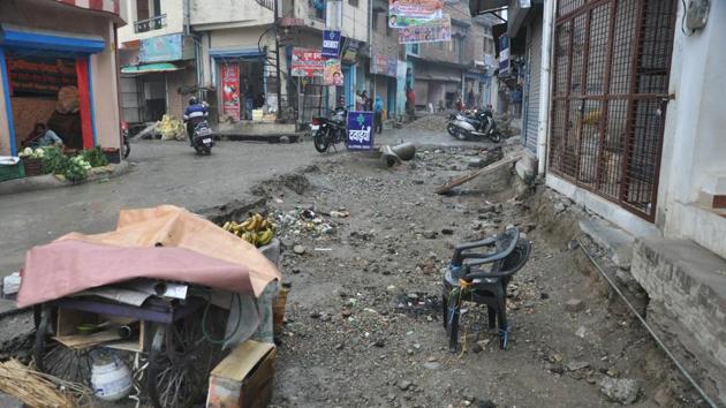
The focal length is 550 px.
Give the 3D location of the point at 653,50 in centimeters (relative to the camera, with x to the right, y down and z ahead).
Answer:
(250, -132, 468)

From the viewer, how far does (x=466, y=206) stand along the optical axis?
9602 millimetres

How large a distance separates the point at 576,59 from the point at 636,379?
437 centimetres

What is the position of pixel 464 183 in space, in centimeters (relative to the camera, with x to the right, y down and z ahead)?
(211, -42, 1127)

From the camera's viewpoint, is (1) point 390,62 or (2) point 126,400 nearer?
(2) point 126,400

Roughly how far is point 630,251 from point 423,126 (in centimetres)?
2236

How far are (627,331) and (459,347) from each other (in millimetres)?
1235

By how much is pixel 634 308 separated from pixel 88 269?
3669 millimetres

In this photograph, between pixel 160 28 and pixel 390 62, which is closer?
pixel 160 28

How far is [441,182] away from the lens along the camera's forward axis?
11875mm

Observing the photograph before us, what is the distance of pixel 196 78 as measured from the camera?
75.4ft

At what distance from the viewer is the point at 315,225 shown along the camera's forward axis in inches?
306

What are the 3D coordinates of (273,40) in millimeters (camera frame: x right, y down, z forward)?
(-3425, -6254, 20906)

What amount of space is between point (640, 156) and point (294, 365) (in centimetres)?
350

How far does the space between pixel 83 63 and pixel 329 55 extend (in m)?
9.79

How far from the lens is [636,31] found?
4.68 m

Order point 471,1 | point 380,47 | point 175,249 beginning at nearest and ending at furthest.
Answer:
1. point 175,249
2. point 471,1
3. point 380,47

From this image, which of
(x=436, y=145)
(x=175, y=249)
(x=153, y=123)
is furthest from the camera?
(x=153, y=123)

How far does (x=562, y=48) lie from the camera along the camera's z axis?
7332mm

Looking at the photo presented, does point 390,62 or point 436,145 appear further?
point 390,62

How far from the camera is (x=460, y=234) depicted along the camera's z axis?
7.76 meters

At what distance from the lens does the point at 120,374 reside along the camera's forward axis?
319 cm

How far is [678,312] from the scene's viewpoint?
337cm
